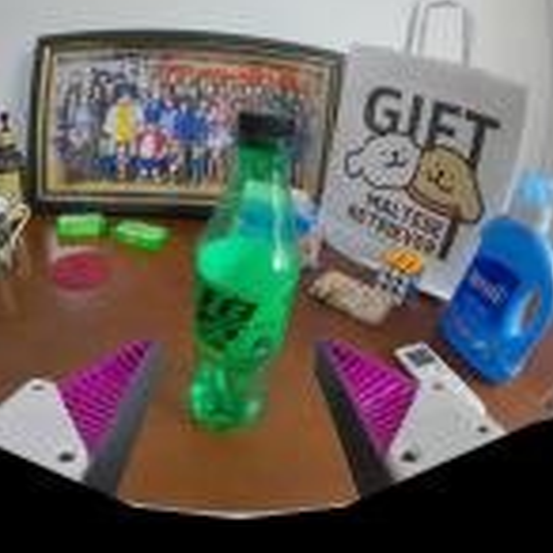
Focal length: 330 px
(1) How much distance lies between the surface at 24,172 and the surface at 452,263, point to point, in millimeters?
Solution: roughly 729 millimeters
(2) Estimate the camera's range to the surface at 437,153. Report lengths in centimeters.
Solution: About 41.3 centimeters.
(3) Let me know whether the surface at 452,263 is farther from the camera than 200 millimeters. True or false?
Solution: true
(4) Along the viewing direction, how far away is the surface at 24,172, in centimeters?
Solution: About 44.2 centimeters.
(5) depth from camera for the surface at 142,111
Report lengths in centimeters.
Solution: 50.5 centimeters from the camera.
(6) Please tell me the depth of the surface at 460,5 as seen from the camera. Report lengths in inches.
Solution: The camera is 11.6 inches from the surface at 460,5.
